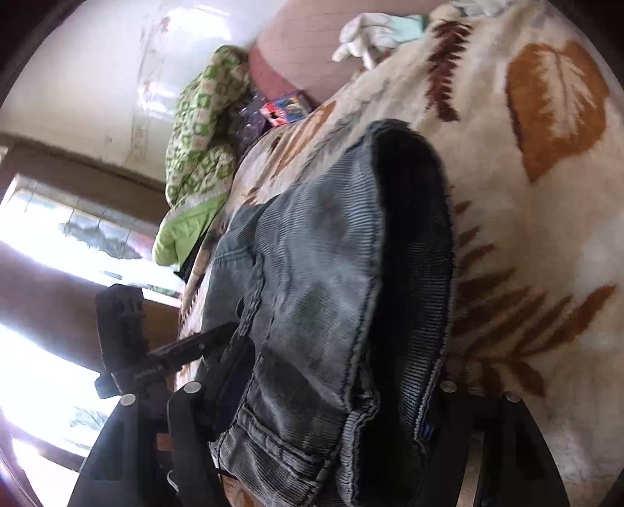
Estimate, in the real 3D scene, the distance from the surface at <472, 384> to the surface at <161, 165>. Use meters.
1.453 metres

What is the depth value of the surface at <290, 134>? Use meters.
0.420 metres

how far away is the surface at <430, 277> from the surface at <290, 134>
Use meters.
0.454 metres

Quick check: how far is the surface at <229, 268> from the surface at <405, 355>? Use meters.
0.188 metres

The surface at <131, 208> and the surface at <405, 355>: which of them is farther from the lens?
The surface at <131, 208>

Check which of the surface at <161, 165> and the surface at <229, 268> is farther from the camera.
The surface at <161, 165>

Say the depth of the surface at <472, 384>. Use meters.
0.084 metres

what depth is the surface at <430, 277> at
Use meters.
0.078 metres

